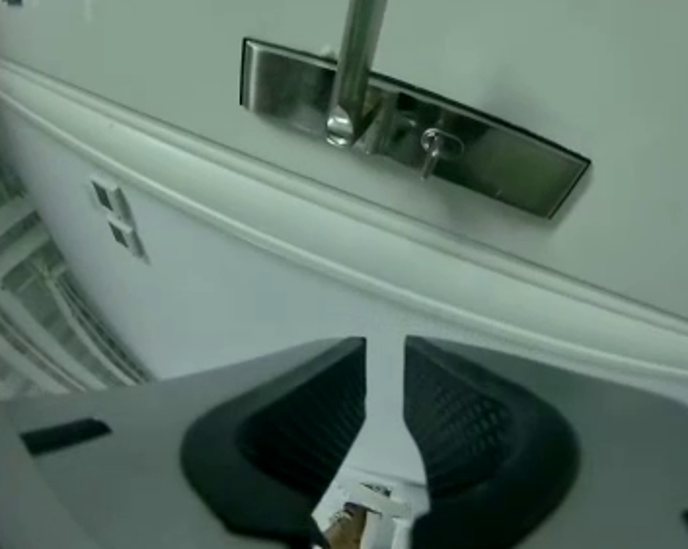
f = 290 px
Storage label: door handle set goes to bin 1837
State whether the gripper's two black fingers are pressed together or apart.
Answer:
Apart, with a gap between them
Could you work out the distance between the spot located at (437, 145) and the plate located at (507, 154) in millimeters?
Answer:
roughly 61 mm
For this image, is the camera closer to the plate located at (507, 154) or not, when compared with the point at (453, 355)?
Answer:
no
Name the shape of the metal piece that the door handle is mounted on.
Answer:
A long rectangle
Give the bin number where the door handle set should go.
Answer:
Bin 1837
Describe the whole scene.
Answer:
A gripper with two black, textured fingers is seen in front of a pale door and its frame. The door has a shiny metal handle on a metal backplate, and two small square fittings are on the white wall to the left. The view is tilted and has a greenish tint.
